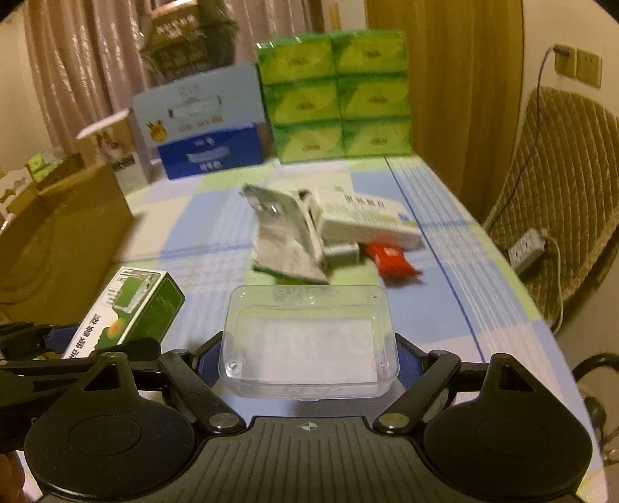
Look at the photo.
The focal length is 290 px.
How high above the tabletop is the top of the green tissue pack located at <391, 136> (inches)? 2.8 inches
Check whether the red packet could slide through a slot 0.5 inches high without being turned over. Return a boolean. false
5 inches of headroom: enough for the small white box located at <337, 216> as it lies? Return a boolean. true
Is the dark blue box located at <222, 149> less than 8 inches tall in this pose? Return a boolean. true
